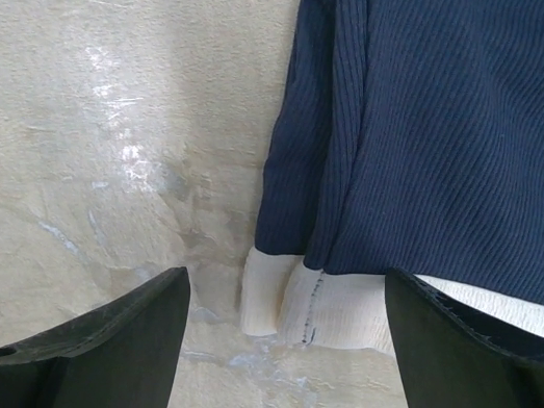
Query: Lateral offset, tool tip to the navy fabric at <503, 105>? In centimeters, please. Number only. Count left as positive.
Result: -7.1
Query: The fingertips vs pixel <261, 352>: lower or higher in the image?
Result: higher
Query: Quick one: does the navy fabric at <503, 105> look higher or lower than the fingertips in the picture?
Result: higher
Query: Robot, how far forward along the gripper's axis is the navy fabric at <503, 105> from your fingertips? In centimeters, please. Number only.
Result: 3.5
